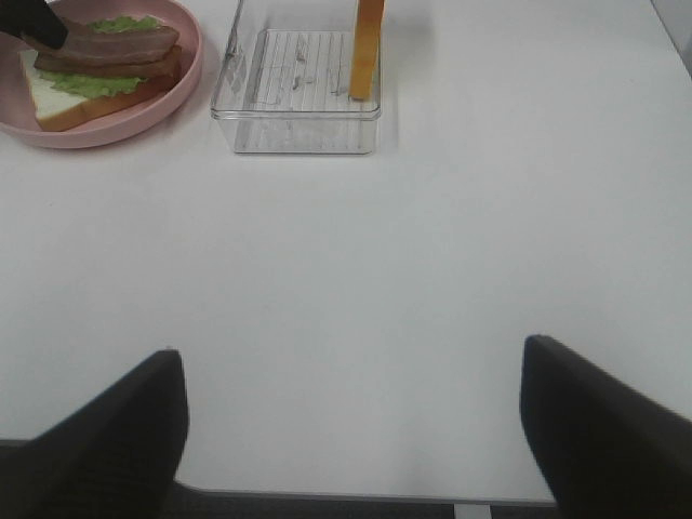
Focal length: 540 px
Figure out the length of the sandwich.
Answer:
13.6 centimetres
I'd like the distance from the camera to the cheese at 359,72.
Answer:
45.6 centimetres
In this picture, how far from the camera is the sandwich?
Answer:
46.1 centimetres
